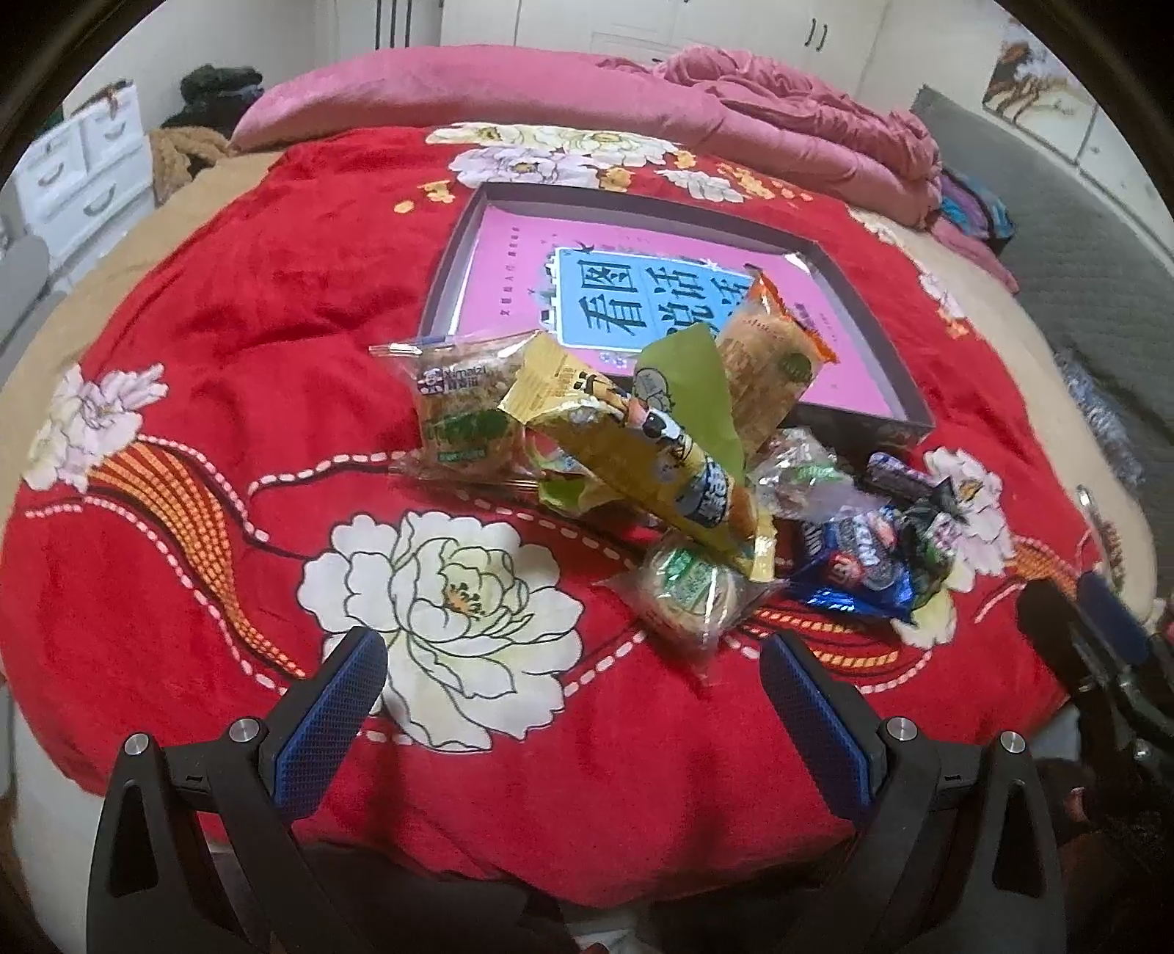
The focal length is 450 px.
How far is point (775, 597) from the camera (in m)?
0.176
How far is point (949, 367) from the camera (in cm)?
30.3
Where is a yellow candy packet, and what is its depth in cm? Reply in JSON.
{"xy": [625, 442], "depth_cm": 13.8}
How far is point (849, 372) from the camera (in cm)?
27.1
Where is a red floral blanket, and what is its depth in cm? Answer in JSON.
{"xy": [210, 514], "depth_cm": 15.1}
